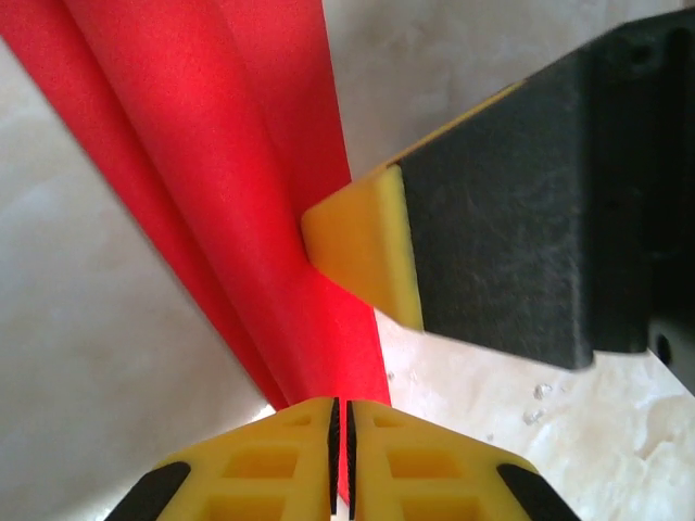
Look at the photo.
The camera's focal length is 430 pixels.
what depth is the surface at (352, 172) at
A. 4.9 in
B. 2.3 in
A
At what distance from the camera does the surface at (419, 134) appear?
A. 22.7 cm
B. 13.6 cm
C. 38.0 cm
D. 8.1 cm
B
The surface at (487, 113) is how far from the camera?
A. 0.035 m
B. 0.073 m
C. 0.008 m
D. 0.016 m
B
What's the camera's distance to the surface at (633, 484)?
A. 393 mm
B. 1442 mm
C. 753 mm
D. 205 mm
D
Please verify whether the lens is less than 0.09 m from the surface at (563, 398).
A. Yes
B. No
B
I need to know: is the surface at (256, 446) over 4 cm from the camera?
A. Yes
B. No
A
